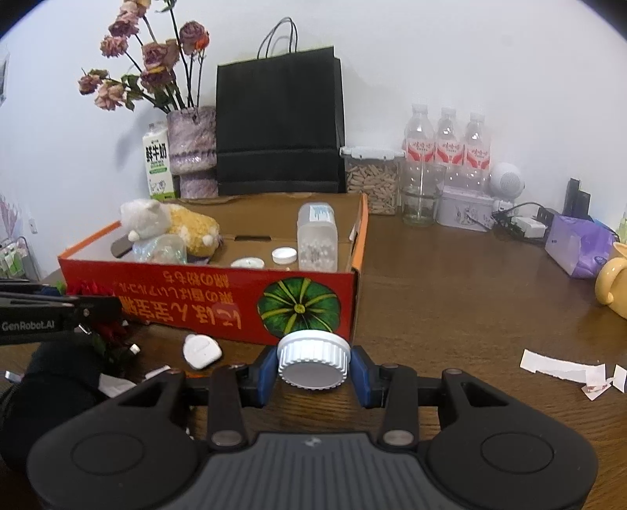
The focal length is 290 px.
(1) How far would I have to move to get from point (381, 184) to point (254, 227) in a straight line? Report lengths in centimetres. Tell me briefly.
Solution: Best guess: 25.0 cm.
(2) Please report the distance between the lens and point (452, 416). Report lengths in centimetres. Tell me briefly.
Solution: Somewhere near 6.7 cm.
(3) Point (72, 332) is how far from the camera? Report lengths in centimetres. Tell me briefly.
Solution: 11.5 cm, roughly.
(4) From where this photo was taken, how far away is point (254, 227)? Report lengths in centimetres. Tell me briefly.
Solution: Depth: 42.6 cm.
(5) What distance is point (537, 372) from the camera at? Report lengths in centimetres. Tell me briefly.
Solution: I'd estimate 17.9 cm.
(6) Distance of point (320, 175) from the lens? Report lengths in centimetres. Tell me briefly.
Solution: Roughly 51.9 cm from the viewpoint.
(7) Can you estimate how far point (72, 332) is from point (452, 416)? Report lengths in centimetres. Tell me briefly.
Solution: The distance is about 17.5 cm.
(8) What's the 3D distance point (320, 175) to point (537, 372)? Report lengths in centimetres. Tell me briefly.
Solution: Approximately 46.9 cm.
